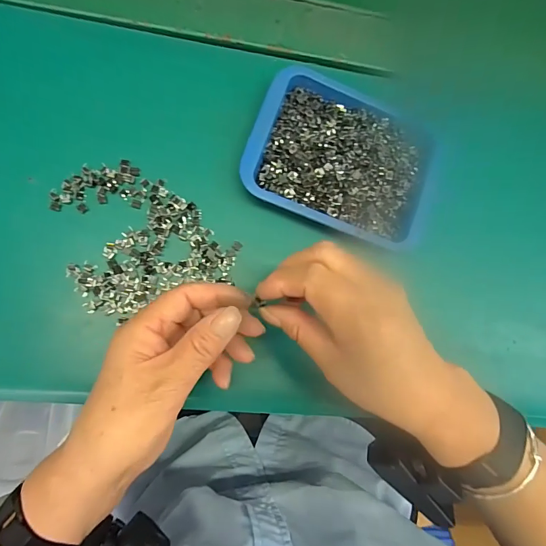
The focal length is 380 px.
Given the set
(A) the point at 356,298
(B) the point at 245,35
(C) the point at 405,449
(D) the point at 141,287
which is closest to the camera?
(A) the point at 356,298

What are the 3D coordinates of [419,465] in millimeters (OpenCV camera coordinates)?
(96, 127, 242)

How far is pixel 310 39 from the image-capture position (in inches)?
13.56

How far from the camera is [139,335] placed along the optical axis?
0.703ft

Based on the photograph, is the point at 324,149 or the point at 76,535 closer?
the point at 76,535

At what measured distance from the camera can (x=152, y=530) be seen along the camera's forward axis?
0.754ft

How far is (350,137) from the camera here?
316 mm

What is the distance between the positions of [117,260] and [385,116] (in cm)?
25.3

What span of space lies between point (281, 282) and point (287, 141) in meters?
0.151

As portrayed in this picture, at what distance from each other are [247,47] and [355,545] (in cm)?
39.7

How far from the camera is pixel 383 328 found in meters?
0.194

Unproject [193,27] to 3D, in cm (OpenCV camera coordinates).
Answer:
(-6.7, -20.6, 33.4)

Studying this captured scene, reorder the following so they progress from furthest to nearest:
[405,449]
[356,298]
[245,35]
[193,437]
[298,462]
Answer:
[193,437] > [298,462] > [245,35] > [405,449] > [356,298]

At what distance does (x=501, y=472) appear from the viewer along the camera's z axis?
0.749ft

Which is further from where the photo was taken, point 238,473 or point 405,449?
point 238,473

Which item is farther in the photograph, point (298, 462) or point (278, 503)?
point (298, 462)

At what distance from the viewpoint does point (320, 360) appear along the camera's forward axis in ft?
0.731

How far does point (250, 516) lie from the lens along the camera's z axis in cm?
26.1

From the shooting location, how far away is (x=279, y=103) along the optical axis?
1.035 feet

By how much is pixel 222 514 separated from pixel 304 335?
15.5 centimetres

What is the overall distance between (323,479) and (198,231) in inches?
9.54

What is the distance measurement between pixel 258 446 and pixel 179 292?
0.260 m

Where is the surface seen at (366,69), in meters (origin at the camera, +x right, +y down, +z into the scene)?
(0.084, -0.181, 0.351)
